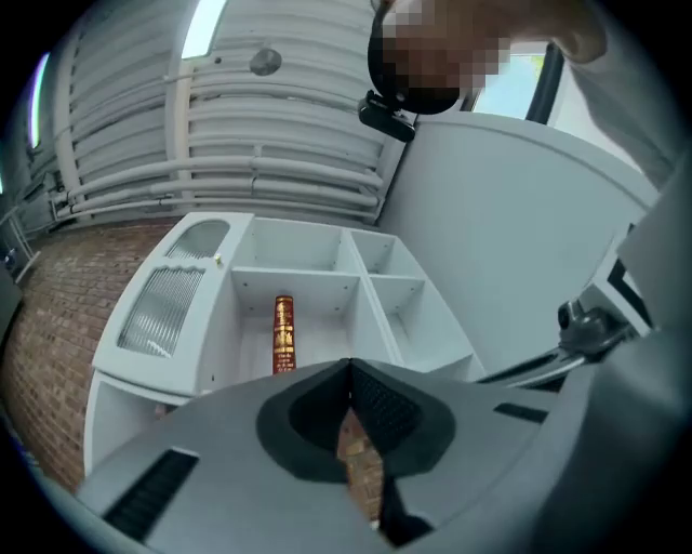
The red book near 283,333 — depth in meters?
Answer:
around 0.385m
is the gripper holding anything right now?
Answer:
no, nothing
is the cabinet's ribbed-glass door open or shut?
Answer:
The ribbed-glass door is open.
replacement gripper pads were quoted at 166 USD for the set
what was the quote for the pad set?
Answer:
166 USD
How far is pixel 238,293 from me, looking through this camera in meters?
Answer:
around 0.453m
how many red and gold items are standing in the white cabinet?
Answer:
just one
